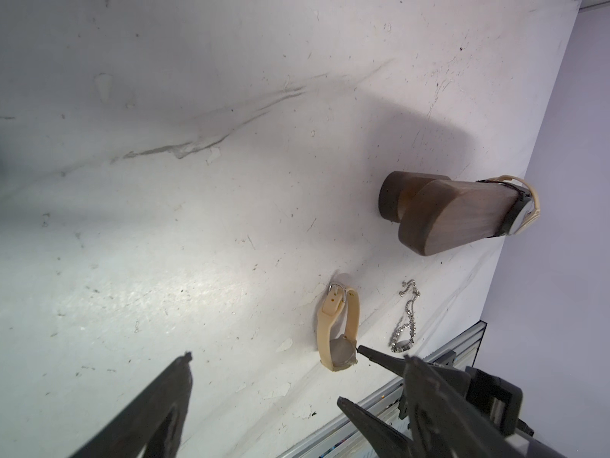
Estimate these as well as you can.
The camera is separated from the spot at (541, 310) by 61.8cm.
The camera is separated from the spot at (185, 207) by 14.8cm.
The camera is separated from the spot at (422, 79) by 25.8cm.
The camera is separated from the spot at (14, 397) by 12.1cm.
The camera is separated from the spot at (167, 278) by 15.1cm.
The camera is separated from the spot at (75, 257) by 12.2cm.
